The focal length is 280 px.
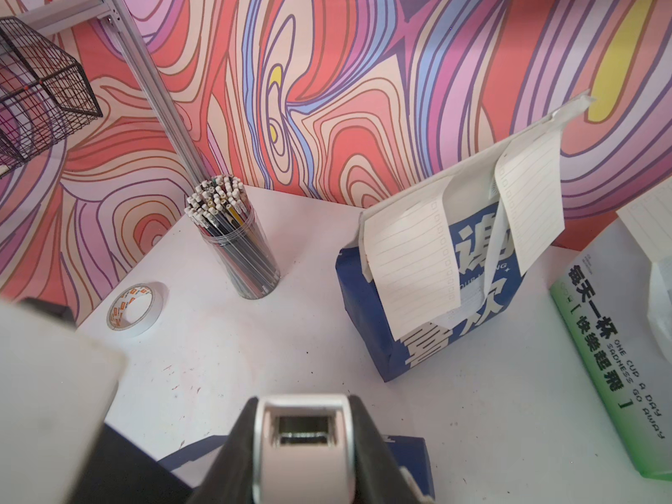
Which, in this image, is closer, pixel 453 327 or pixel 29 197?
pixel 453 327

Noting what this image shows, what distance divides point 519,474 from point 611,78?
1.355ft

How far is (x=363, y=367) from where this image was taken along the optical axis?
395 millimetres

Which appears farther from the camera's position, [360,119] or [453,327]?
[360,119]

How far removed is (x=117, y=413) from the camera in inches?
15.16

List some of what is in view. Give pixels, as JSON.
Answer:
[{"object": "Chinese-character bag", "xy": [361, 315]}]

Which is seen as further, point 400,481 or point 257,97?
point 257,97

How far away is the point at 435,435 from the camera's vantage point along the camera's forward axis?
341 millimetres

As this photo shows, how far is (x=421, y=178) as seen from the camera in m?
0.517

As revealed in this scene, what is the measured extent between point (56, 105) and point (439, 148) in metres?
0.627

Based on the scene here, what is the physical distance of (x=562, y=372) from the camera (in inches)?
14.58

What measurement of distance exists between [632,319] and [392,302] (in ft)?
0.775

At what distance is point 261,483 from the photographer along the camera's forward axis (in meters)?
0.079

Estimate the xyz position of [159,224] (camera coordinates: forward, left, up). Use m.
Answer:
(0.663, 0.443, 0.063)

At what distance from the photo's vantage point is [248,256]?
1.352ft

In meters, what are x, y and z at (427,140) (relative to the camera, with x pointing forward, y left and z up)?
(0.469, -0.143, 0.167)

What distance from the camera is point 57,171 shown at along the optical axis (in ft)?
1.504

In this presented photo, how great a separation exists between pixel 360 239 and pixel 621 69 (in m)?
0.363
